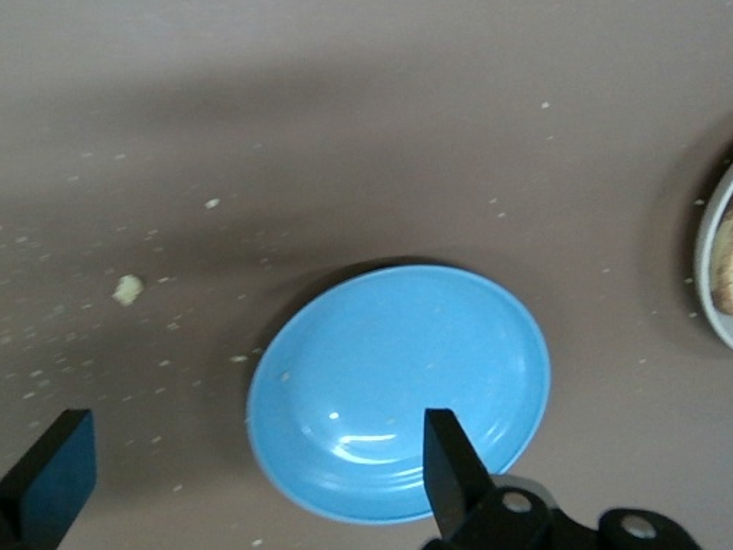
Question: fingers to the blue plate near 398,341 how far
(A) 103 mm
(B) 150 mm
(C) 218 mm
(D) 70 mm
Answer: (C)

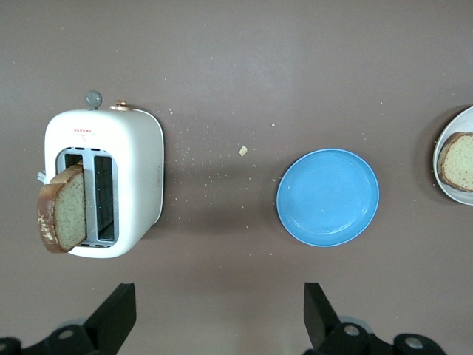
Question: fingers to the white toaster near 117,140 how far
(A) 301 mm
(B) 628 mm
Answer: (A)

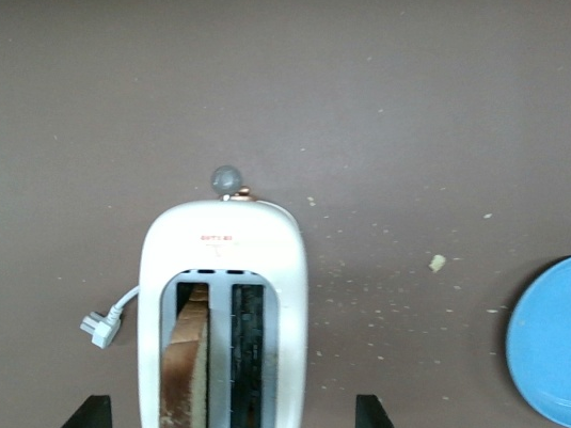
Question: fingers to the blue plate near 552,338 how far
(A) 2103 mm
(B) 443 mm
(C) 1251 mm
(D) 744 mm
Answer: (B)

